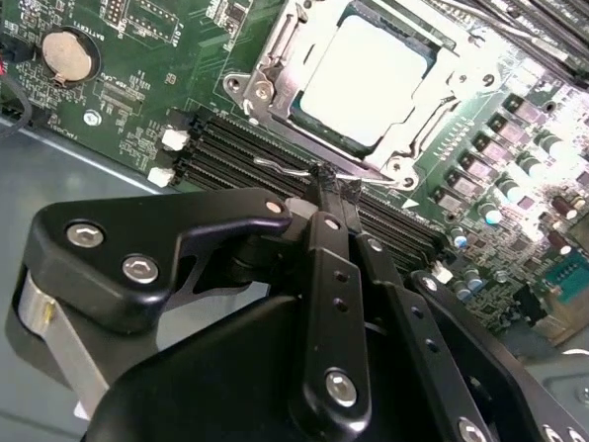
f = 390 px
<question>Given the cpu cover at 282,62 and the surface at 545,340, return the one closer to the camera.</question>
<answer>The cpu cover at 282,62</answer>
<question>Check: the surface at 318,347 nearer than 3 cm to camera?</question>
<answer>No</answer>
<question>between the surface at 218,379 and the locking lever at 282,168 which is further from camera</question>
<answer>The locking lever at 282,168</answer>
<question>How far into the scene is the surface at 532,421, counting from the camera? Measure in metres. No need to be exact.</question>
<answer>0.08 m</answer>
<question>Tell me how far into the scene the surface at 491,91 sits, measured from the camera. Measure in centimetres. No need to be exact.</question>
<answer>17 cm</answer>
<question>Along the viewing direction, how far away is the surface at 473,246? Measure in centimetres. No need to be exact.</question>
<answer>21 cm</answer>
